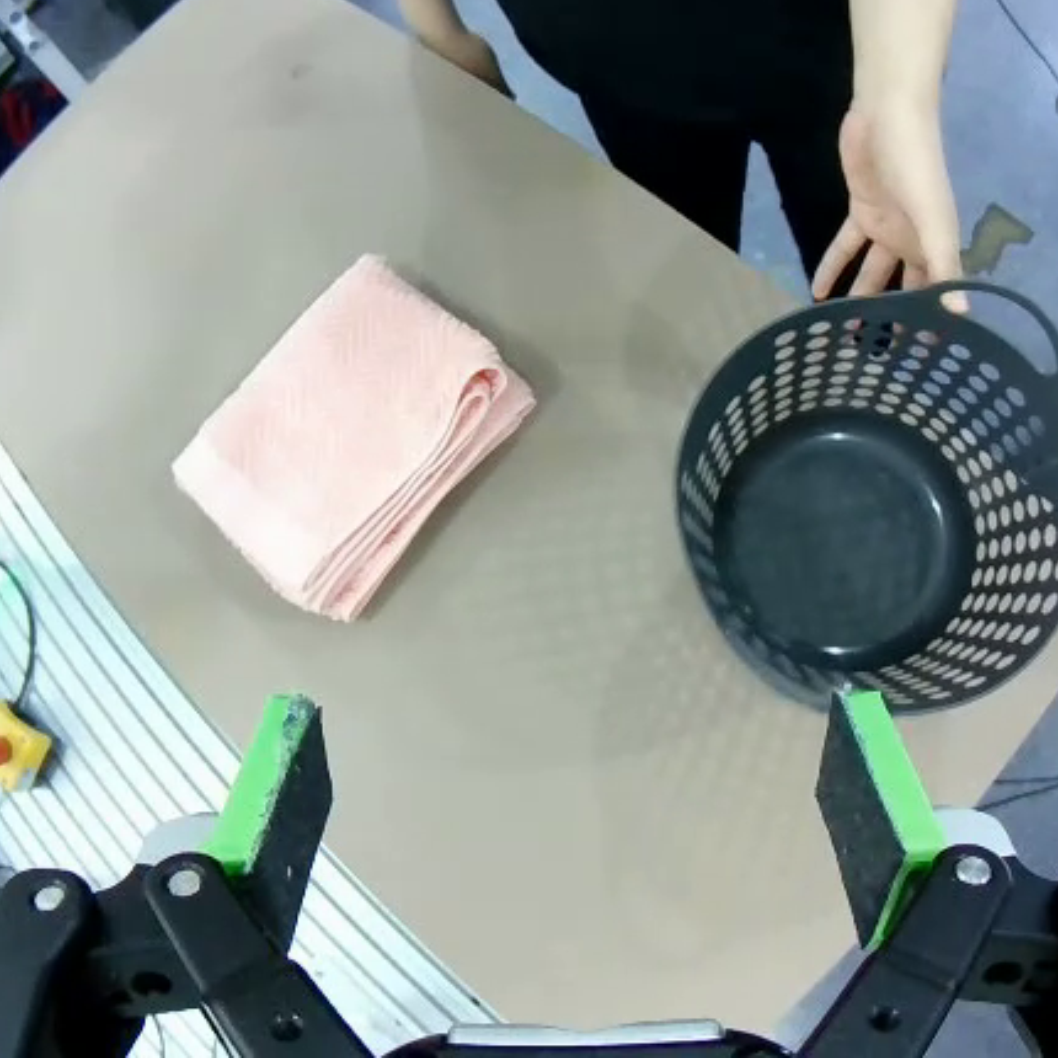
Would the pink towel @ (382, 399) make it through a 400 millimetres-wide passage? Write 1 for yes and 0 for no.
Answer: 1
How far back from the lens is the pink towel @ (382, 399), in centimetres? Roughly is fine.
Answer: 69 centimetres, roughly.
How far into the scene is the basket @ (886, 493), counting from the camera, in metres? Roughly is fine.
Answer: Depth: 0.67 metres.
